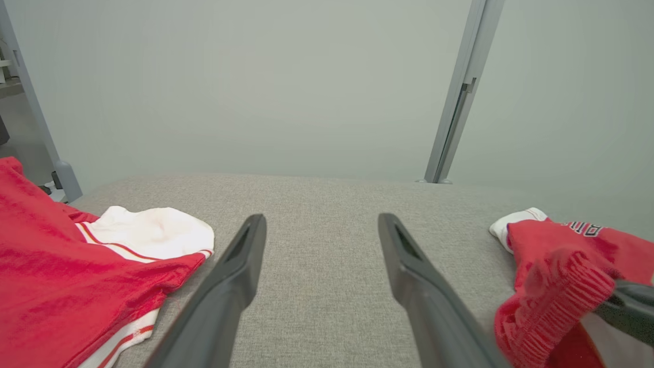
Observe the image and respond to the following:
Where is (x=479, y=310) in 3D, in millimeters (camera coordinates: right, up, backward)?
(124, -103, -220)

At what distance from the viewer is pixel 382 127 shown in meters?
0.700

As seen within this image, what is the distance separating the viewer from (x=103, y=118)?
0.674 metres

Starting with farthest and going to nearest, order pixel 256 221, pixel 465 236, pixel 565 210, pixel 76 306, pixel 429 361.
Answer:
1. pixel 565 210
2. pixel 465 236
3. pixel 76 306
4. pixel 256 221
5. pixel 429 361

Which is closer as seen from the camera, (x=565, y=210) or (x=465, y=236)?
(x=465, y=236)

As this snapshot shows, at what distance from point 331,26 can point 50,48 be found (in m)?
0.606

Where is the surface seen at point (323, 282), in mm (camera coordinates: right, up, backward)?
(-3, -85, -239)

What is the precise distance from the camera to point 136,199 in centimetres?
35.5

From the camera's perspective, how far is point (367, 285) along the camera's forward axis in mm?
238

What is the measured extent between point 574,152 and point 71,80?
125.4 cm

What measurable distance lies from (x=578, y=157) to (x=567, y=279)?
2.753ft

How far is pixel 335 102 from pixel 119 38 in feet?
1.565

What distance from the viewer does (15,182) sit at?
229mm

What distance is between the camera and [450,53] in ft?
2.053

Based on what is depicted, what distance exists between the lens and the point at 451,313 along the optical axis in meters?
0.063

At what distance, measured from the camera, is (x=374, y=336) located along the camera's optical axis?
19.7 cm

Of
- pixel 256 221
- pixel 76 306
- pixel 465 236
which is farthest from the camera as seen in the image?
pixel 465 236

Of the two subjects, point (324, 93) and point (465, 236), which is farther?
point (324, 93)

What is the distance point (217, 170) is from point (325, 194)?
0.458 meters

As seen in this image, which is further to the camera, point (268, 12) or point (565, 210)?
point (268, 12)

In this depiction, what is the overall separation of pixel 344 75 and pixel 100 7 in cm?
51.7

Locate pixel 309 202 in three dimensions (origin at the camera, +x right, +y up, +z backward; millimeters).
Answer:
(-23, -24, -363)

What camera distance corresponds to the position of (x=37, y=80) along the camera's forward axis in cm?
62.8
